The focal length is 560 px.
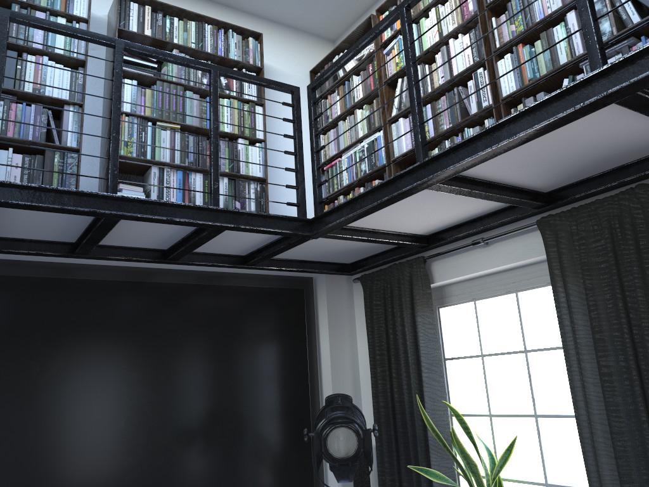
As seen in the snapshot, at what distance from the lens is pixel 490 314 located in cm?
339

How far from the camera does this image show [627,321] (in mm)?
2440

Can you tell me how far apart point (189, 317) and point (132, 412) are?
0.66 m

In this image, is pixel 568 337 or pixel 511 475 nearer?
pixel 568 337

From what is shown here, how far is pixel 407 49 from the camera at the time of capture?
2599 millimetres

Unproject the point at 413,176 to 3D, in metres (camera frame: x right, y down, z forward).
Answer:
(0.39, -0.20, 2.49)

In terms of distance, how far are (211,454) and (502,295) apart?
2055mm

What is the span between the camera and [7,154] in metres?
3.01

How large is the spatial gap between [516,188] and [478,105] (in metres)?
0.58

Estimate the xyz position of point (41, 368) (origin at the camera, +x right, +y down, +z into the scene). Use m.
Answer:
(-1.59, 0.83, 3.16)

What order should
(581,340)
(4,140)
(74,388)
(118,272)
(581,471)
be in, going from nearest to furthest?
(581,340), (581,471), (4,140), (74,388), (118,272)

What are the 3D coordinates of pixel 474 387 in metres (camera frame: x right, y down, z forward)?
(0.92, 1.02, 3.43)

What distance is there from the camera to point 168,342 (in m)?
3.58

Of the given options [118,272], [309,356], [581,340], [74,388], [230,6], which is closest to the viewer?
[581,340]

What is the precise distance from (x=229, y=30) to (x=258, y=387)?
8.34 feet

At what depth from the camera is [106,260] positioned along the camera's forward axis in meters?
3.39

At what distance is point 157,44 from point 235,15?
3.11 ft

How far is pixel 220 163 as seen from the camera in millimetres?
3725

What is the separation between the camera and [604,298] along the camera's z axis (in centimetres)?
256

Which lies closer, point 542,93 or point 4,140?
point 542,93

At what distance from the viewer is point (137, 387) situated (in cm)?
341

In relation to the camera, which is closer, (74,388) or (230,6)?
(74,388)

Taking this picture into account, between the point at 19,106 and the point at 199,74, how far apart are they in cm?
115
